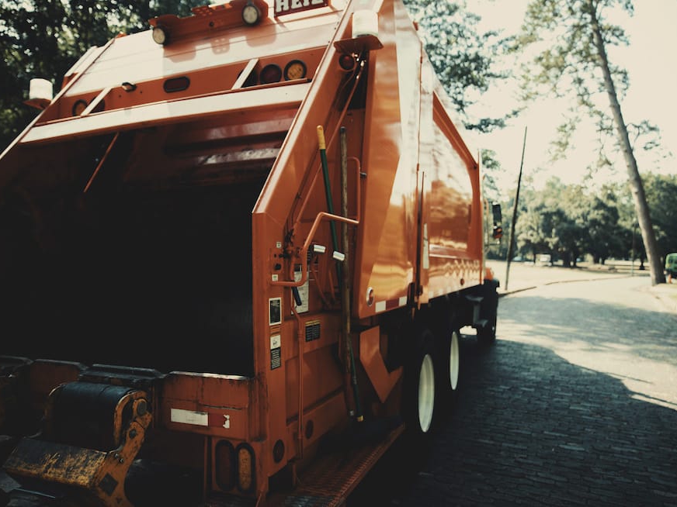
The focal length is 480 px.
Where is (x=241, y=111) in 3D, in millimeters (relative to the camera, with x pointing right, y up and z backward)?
(-553, 816, -2743)

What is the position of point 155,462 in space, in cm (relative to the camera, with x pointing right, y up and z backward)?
(-96, -110, -253)

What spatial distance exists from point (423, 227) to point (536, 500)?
2225 mm

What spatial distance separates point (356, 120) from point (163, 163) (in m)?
1.69

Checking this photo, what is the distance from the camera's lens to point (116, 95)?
3556mm

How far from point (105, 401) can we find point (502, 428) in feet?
13.2

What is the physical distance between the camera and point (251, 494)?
215 centimetres

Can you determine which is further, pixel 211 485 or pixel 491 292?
pixel 491 292

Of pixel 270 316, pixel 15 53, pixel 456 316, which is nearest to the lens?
pixel 270 316

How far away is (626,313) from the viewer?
1438 cm

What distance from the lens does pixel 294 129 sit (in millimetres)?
2386

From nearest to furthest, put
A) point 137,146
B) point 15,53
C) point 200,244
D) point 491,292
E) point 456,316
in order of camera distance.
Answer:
point 200,244, point 137,146, point 456,316, point 491,292, point 15,53

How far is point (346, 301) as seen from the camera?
268 cm

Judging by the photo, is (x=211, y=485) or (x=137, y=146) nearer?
(x=211, y=485)

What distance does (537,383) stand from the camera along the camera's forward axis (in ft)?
21.3

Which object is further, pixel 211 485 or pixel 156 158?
pixel 156 158

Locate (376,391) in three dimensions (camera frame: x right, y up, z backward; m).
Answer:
(0.26, -0.94, -3.24)

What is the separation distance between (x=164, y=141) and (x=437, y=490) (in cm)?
343

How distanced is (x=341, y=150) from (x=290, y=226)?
1.96ft

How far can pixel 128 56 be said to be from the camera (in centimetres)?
379

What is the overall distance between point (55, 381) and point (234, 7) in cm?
277

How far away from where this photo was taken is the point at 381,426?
297 centimetres

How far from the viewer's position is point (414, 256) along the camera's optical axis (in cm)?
382
